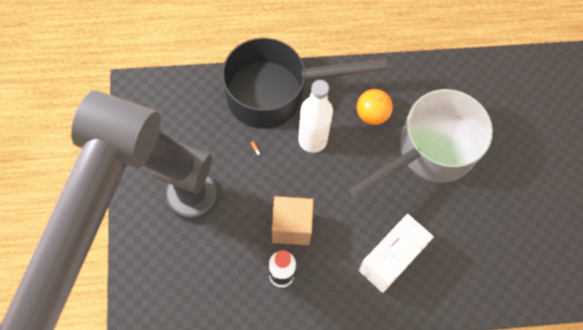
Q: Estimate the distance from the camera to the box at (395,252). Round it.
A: 1.2 m
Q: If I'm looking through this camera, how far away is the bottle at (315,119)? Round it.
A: 1.3 m
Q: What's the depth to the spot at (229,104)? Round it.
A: 1.4 m
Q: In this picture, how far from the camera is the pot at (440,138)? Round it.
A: 1.4 m
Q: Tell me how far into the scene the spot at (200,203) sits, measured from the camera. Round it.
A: 1.3 m
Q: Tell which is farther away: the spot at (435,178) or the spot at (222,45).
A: the spot at (222,45)
